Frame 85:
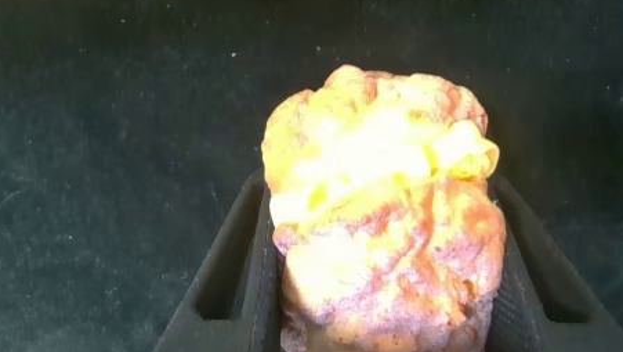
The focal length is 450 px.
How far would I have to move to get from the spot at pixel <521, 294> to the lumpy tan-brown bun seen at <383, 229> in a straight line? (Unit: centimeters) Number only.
2.8

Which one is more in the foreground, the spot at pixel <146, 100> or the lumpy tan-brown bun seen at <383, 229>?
lumpy tan-brown bun seen at <383, 229>

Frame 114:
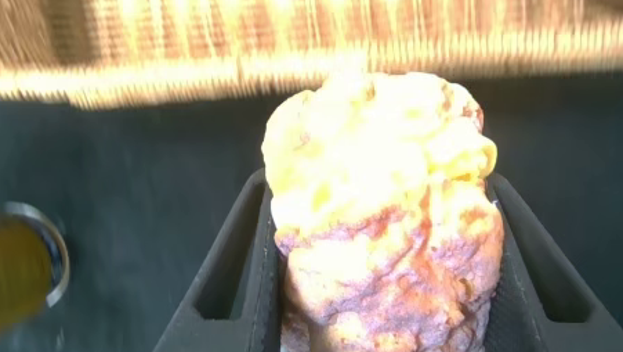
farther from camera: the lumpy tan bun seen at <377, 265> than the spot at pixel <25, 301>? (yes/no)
no

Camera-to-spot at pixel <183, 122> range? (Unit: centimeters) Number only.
26.6

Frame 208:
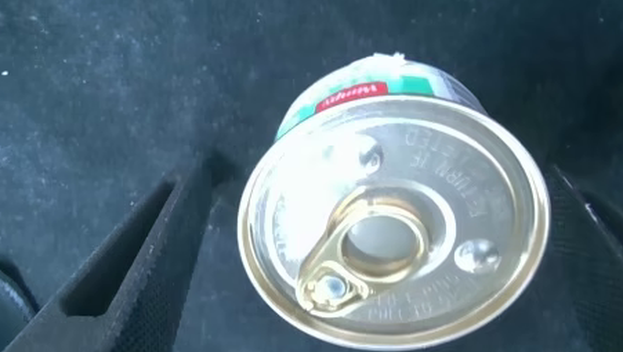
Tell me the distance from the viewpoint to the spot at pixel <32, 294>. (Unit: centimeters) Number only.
15.6

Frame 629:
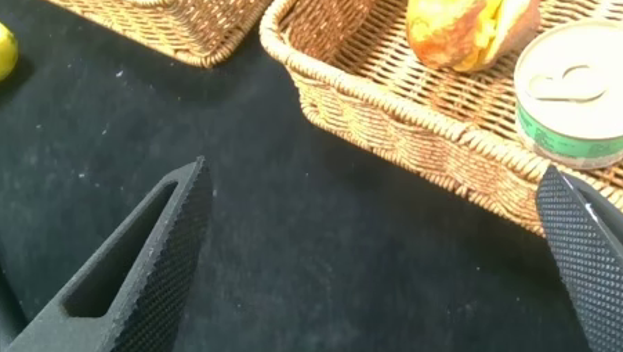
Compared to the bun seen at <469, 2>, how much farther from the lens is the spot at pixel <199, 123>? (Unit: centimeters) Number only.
11.8

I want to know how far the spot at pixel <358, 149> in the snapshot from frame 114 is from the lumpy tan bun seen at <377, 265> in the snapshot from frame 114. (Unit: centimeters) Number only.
2.4

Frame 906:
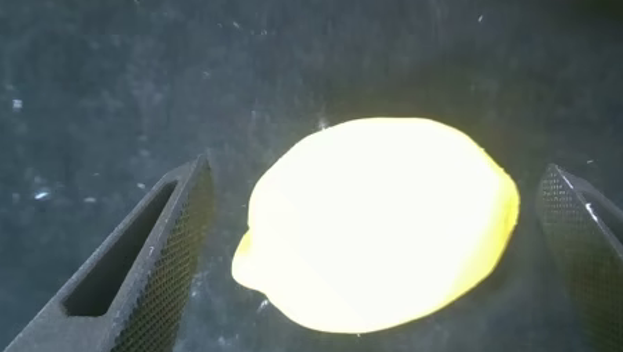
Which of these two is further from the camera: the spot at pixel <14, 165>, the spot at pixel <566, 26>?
spot at pixel <14, 165>

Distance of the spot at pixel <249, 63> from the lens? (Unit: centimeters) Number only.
16.9

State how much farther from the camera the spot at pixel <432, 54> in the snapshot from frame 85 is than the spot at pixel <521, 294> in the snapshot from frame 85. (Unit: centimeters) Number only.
4.0

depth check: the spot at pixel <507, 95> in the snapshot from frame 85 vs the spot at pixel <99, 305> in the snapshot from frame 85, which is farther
spot at pixel <99, 305> in the snapshot from frame 85

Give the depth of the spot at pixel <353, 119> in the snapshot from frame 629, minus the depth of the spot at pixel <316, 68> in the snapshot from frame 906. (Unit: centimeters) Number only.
8.7

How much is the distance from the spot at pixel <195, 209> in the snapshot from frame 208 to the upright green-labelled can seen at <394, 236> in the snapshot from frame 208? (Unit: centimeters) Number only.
5.2

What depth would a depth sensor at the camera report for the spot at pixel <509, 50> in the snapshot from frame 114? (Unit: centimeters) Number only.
17.7

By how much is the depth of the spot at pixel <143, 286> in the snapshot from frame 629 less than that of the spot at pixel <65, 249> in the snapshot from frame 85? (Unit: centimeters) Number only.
5.6

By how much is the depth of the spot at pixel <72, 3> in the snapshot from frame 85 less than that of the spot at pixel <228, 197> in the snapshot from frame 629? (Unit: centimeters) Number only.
16.8

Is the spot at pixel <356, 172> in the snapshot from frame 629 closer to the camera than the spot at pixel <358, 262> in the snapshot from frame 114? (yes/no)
no

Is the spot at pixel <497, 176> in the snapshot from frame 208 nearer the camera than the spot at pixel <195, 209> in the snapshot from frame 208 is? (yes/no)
yes

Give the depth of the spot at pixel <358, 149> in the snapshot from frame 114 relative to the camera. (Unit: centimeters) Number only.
9.3

